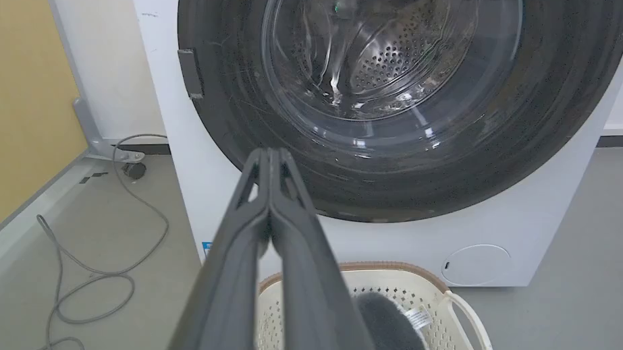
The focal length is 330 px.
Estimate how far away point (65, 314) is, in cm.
66.4
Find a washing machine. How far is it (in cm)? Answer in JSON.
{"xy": [395, 40], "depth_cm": 44.2}
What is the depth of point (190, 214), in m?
0.571
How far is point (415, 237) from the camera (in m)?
0.547
